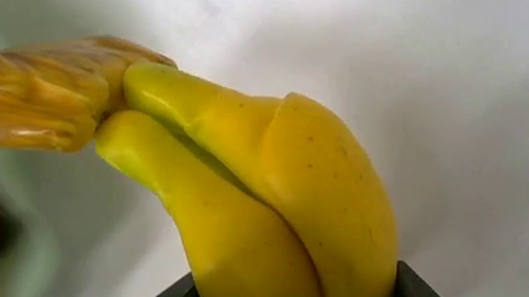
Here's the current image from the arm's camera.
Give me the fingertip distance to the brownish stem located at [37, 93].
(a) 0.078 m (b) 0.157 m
(a)
